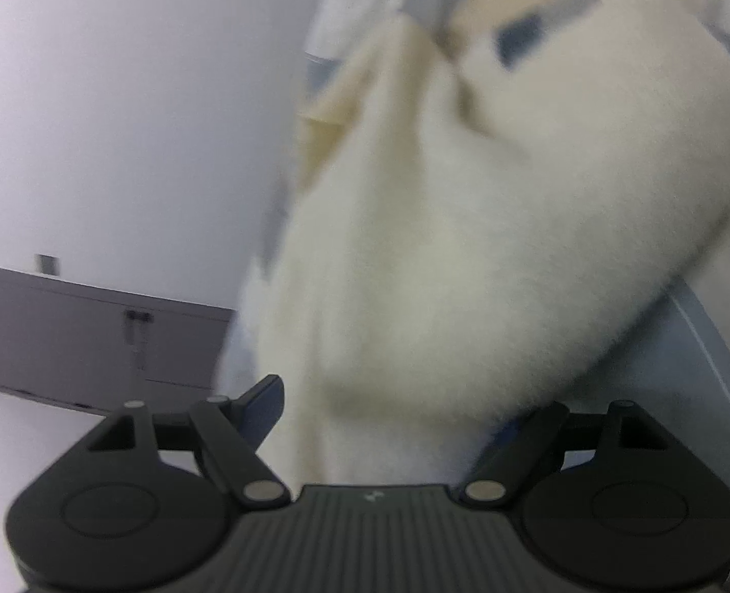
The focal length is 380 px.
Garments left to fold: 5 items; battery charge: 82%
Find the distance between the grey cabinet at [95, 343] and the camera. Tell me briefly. From where the picture was taken, the grey cabinet at [95, 343] is about 138.8 cm away.
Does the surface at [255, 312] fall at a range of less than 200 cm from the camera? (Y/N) Y
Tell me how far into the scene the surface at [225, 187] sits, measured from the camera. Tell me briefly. The surface at [225, 187] has a depth from the camera of 118.9 cm.
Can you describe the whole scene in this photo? A black gripper reaches in from the bottom edge towards a large, soft, cream-coloured piece of fabric with some blue-grey patches. The view is tilted, with a pale grey surface and a darker grey panel on the left in the background.
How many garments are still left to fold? There are 5 items left to fold.
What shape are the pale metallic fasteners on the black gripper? Round
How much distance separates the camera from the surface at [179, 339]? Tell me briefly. In this image, the depth of the surface at [179, 339] is roughly 150.4 cm.
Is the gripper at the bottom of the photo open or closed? The gripper is open, with its two fingers spread apart.
